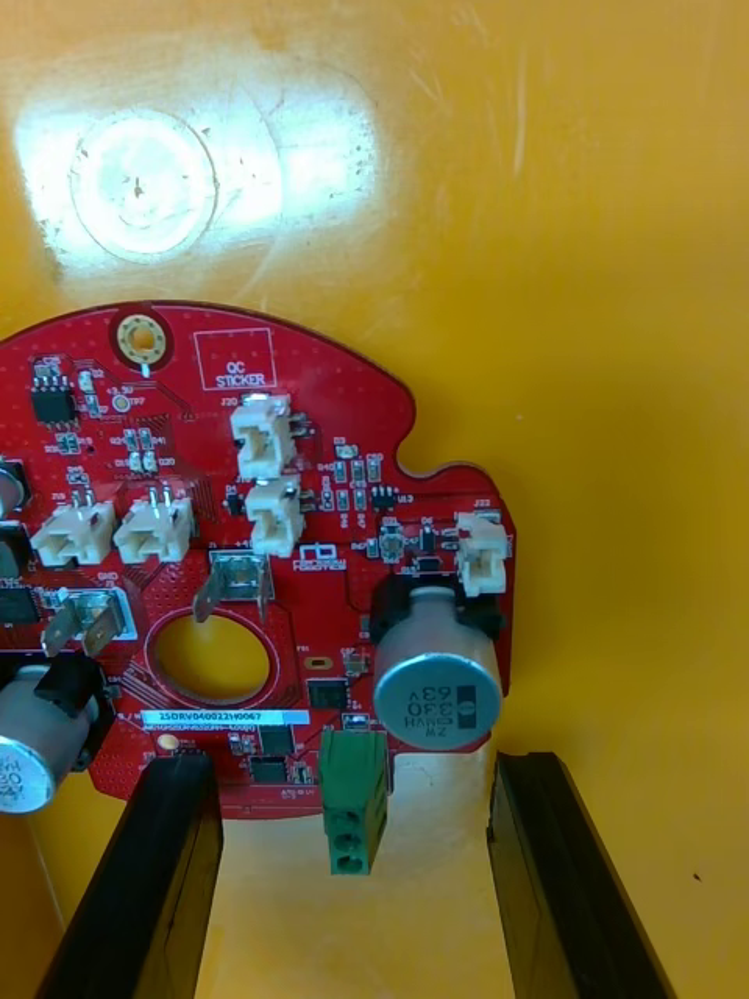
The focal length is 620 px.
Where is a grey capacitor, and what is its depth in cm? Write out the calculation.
Position in the image: (436, 687)
Edges: (438, 587), (438, 750)
Size in the image = 750 - 587 = 163 px
Actual size ≈ 2.1 cm
Depth = focal length · actual size / size in the image = 620 · 2.1 / 163 = 8.0 cm
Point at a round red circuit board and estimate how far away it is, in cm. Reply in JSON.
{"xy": [234, 545], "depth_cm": 8.6}
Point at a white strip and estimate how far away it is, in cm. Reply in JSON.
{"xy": [225, 718], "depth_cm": 10.1}
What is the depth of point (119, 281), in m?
0.09
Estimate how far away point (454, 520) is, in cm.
8.3
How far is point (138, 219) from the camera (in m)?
0.09
